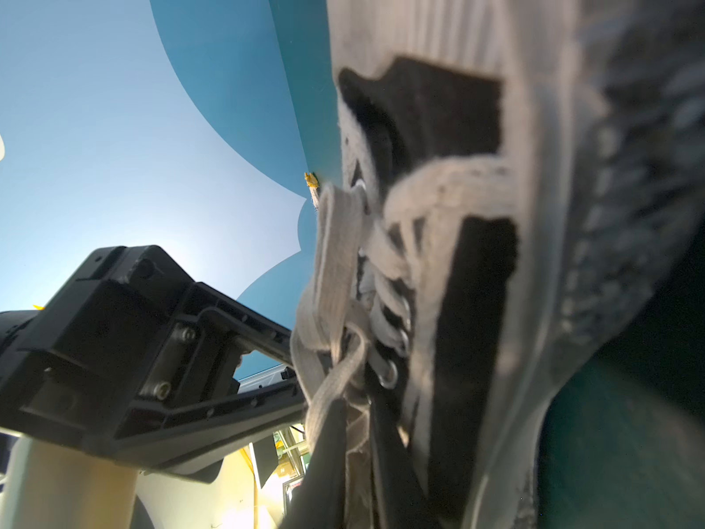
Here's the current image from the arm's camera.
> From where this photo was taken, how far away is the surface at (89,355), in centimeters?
11.5 cm, roughly.
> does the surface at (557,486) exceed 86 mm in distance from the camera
yep
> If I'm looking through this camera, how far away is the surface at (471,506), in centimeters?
Roughly 8.9 cm from the viewpoint.
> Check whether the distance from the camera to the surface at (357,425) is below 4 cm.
nope
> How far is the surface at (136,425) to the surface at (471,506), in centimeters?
They're about 12.0 cm apart.
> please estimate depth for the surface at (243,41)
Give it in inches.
Around 20.5 in.
